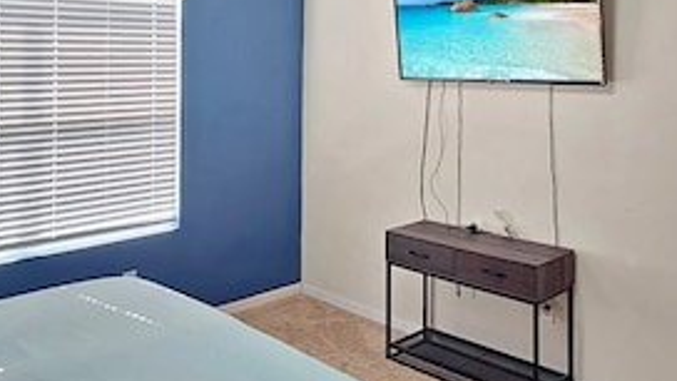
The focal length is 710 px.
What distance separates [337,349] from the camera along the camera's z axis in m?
4.04

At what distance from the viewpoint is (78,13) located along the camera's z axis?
3828 millimetres

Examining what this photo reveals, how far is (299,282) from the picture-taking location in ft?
16.4

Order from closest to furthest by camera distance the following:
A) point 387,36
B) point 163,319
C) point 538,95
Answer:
point 163,319
point 538,95
point 387,36

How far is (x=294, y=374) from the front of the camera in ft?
7.48

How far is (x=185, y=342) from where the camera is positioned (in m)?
2.52

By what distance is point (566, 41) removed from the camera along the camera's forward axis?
3.18m

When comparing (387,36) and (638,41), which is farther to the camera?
(387,36)

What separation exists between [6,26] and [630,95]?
3.02 metres

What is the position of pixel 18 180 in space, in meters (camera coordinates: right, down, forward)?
(-1.62, -0.06, 3.75)

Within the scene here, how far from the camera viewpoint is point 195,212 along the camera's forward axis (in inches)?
175

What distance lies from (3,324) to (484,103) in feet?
8.00

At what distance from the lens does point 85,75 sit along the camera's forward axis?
3.91 meters

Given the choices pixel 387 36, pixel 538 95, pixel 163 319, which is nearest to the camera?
pixel 163 319

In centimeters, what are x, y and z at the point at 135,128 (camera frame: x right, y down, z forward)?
(-115, -36, 415)

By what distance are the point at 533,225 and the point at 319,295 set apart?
1794mm

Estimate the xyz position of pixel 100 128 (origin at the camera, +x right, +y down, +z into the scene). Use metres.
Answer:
(-1.30, -0.35, 4.02)

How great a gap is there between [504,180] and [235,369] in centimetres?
192

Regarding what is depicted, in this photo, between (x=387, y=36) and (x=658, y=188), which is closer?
(x=658, y=188)

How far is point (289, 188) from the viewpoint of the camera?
16.0ft

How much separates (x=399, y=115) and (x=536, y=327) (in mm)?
1516

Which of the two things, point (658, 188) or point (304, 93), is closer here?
point (658, 188)

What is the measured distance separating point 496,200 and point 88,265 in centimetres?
226
